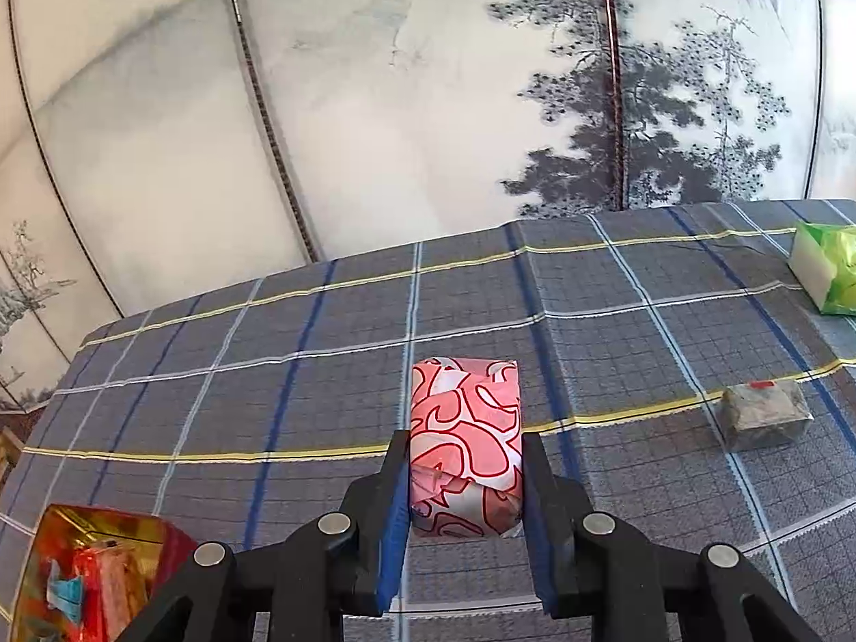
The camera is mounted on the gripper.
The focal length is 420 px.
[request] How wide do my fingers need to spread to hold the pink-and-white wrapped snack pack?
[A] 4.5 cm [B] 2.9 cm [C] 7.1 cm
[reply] B
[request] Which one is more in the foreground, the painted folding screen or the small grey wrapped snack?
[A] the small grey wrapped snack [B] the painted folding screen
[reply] A
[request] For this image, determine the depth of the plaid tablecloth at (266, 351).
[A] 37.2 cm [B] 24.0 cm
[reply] A
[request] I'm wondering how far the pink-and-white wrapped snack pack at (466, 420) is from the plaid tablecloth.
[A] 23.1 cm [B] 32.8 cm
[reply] B
